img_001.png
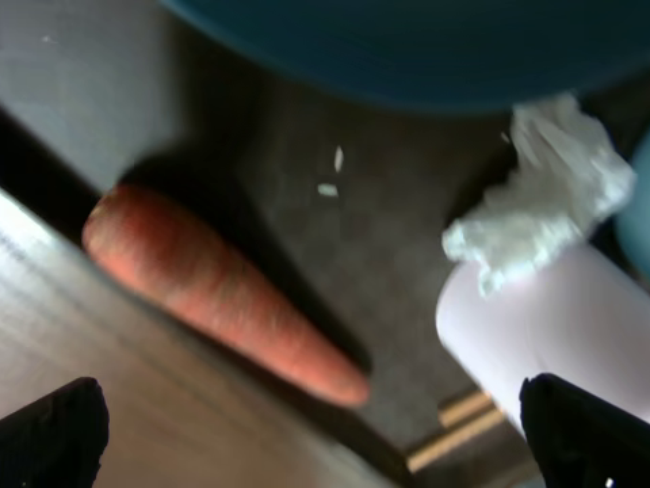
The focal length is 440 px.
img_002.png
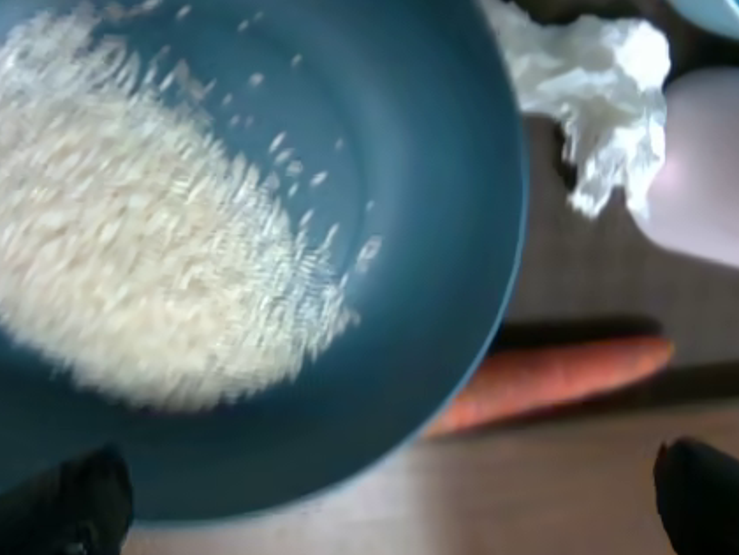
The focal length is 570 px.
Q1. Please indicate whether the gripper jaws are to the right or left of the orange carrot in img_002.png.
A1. left

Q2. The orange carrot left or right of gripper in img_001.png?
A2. left

